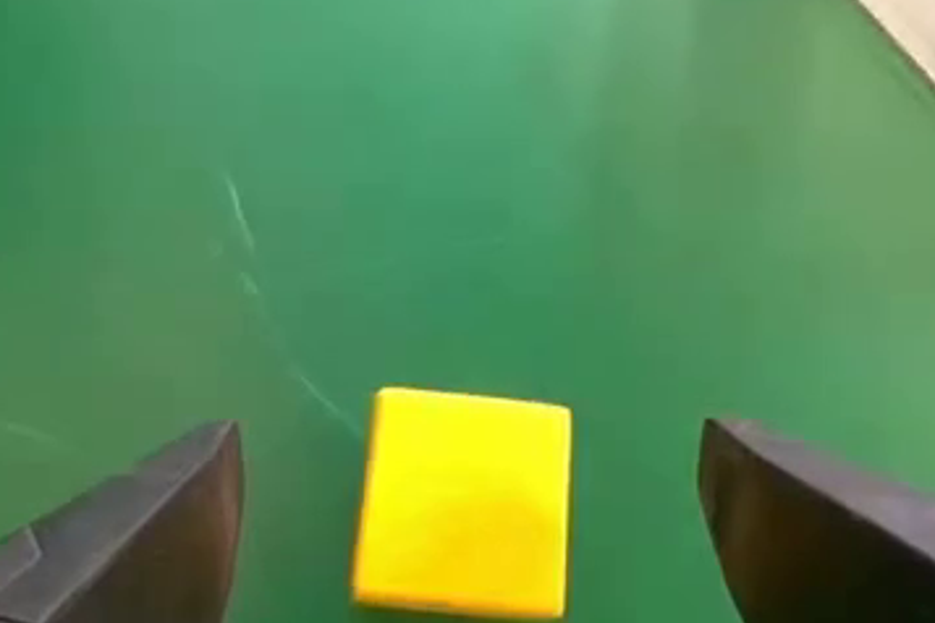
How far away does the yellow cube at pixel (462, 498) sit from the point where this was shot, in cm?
12.7
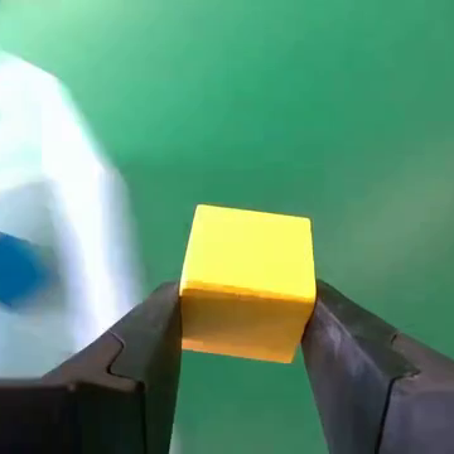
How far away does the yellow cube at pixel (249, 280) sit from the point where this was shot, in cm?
8.9
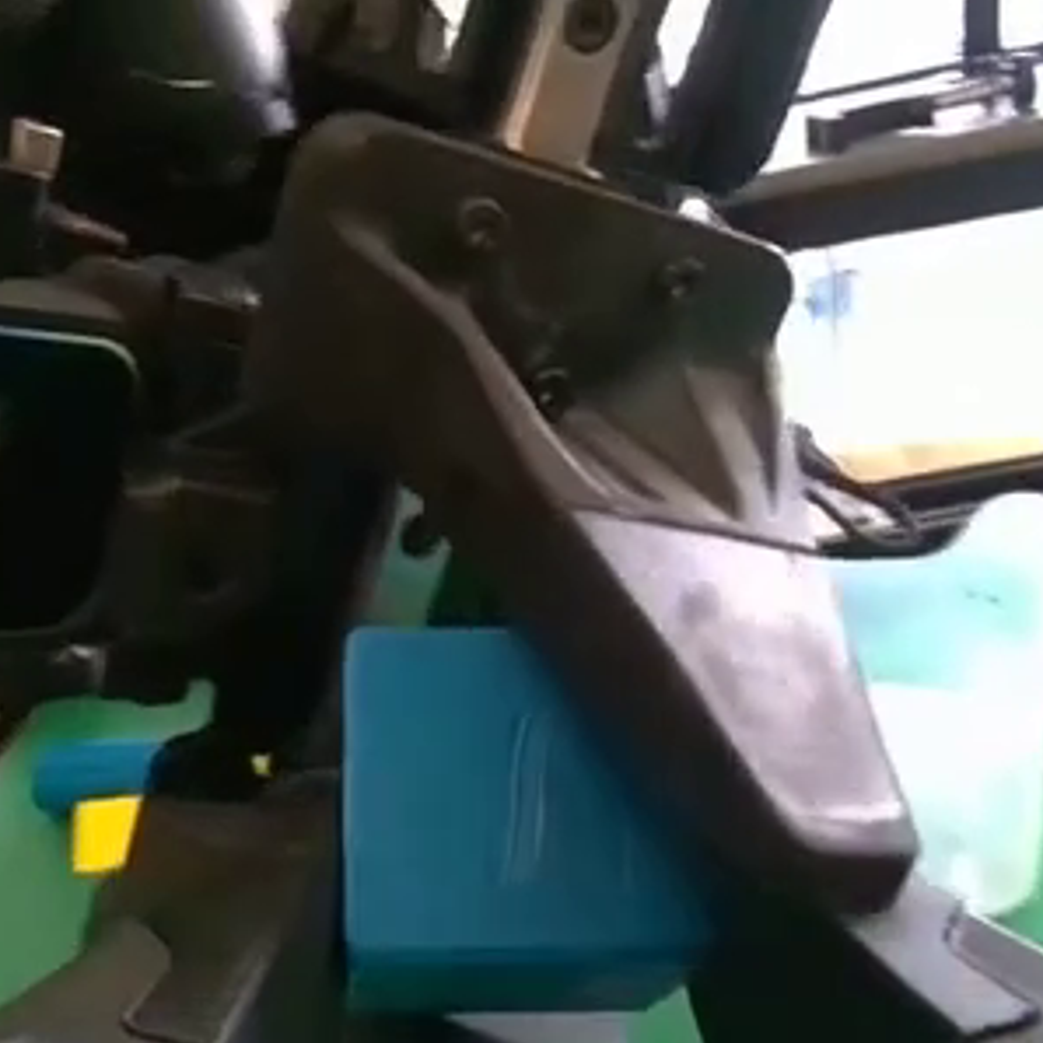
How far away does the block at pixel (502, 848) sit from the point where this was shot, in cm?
9.4
